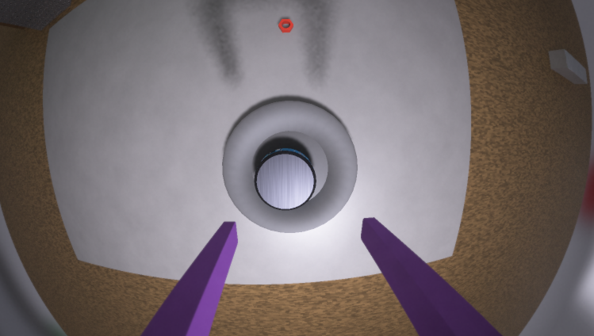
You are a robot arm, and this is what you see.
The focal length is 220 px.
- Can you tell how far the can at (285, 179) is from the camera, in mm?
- The can at (285, 179) appears at a camera distance of 297 millimetres.
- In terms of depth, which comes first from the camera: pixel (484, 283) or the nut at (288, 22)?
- Weighing pixel (484, 283) against the nut at (288, 22) for camera distance, the nearer is the nut at (288, 22).
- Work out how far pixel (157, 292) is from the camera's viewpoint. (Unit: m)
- In this image, the depth of pixel (157, 292) is roughly 1.242 metres.
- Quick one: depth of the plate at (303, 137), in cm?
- Looking through the camera, the plate at (303, 137) is about 32.1 centimetres away.
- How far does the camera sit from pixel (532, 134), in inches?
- The estimated depth of pixel (532, 134) from the camera is 42.2 inches.
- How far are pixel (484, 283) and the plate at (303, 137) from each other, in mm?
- The real-world distance between pixel (484, 283) and the plate at (303, 137) is approximately 2308 millimetres.
